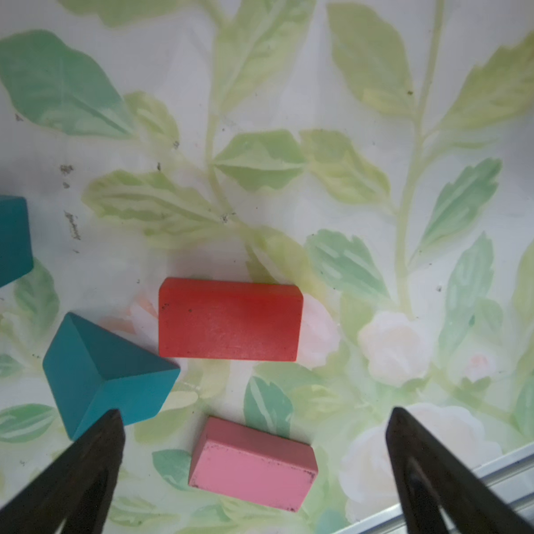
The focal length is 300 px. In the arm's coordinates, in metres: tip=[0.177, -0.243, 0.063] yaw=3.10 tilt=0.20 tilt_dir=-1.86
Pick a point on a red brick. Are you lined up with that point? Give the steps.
Red brick: pixel (229, 318)
Going straight down, the gripper lands at: (255, 354)
Offset right in the image ≈ -0.011 m
Offset up in the image ≈ 0.017 m
Image right, in the arm's axes = (cos(yaw), sin(yaw)) = (cos(3.10), sin(3.10)) = (-0.999, 0.042)
Image up, in the arm's axes = (-sin(yaw), cos(yaw)) = (-0.042, -0.999)
Move = offset right × image right + offset up × image up = -0.011 × (-0.999, 0.042) + 0.017 × (-0.042, -0.999) = (0.010, -0.017) m
New position = tip + move = (0.177, -0.243) + (0.010, -0.017) = (0.187, -0.260) m
Length of the move = √(0.010² + (-0.017)²) = 0.01972 m
Lined up (within 0.02 m)? 0.01972 < 0.02, so yes
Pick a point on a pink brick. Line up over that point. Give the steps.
Pink brick: pixel (252, 464)
Going straight down, the gripper lands at: (255, 354)
Offset right in the image ≈ -0.002 m
Offset up in the image ≈ -0.056 m
Image right, in the arm's axes = (cos(yaw), sin(yaw)) = (cos(3.10), sin(3.10)) = (-0.999, 0.042)
Image up, in the arm's axes = (-sin(yaw), cos(yaw)) = (-0.042, -0.999)
Move = offset right × image right + offset up × image up = -0.002 × (-0.999, 0.042) + (-0.056) × (-0.042, -0.999) = (0.004, 0.056) m
New position = tip + move = (0.177, -0.243) + (0.004, 0.056) = (0.181, -0.187) m
Length of the move = √(0.004² + 0.056²) = 0.056 m
Already lined up (within 0.02 m)? 0.056 ≥ 0.02, so no
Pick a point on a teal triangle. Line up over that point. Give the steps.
Teal triangle: pixel (107, 374)
Going straight down, the gripper lands at: (255, 354)
Offset right in the image ≈ -0.059 m
Offset up in the image ≈ 0.001 m
Image right, in the arm's axes = (cos(yaw), sin(yaw)) = (cos(3.10), sin(3.10)) = (-0.999, 0.042)
Image up, in the arm's axes = (-sin(yaw), cos(yaw)) = (-0.042, -0.999)
Move = offset right × image right + offset up × image up = -0.059 × (-0.999, 0.042) + 0.001 × (-0.042, -0.999) = (0.059, -0.003) m
New position = tip + move = (0.177, -0.243) + (0.059, -0.003) = (0.236, -0.246) m
Length of the move = √(0.059² + (-0.003)²) = 0.059 m
Already lined up (within 0.02 m)? 0.059 ≥ 0.02, so no
